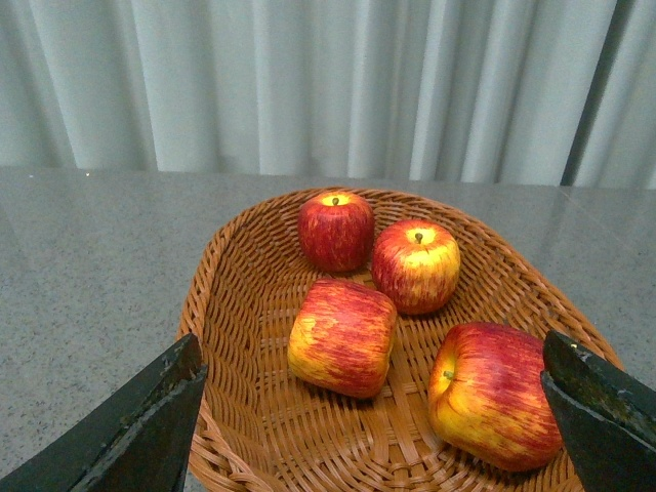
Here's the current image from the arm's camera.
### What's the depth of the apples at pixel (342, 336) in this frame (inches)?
8.8 in from the camera.

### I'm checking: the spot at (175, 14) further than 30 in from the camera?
no

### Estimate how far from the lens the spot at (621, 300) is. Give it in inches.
Around 14.9 in.

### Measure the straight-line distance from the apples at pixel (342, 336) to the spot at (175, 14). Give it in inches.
Just about 21.4 in.

